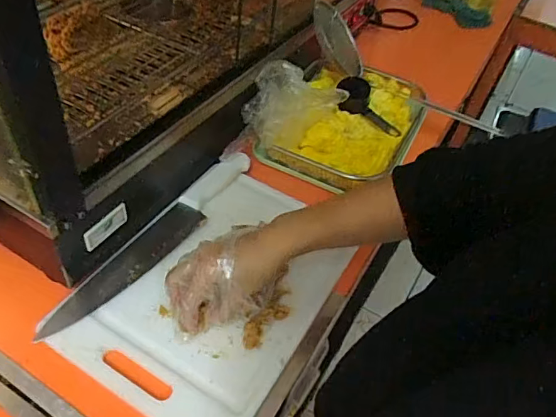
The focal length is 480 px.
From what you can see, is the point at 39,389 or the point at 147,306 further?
the point at 147,306

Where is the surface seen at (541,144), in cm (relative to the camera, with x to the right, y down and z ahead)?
(24.7, -6.0, 46.3)

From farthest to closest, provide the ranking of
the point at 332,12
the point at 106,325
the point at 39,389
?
the point at 332,12, the point at 106,325, the point at 39,389

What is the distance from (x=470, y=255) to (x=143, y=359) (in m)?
0.361

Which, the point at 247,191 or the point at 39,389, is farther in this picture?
the point at 247,191

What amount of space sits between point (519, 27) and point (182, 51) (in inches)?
39.35

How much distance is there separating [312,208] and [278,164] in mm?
263

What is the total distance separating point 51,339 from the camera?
502 millimetres

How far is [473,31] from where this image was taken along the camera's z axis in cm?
133.9

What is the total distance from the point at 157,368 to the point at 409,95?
2.005 ft

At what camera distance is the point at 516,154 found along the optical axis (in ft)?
1.546

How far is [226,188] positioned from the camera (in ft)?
2.271

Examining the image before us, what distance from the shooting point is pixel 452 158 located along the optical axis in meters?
0.493

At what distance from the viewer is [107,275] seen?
0.571 metres

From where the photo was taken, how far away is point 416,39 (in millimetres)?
1336

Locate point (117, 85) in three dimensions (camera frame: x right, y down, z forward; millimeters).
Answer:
(-213, -163, 630)

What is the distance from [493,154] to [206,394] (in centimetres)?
37.3

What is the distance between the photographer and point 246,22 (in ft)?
2.600

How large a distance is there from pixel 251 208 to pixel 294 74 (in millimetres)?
238

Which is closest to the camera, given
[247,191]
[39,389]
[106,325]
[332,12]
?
[39,389]

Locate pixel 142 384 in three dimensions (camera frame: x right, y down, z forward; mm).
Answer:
(-139, 180, 488)

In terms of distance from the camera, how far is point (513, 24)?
1.274 meters
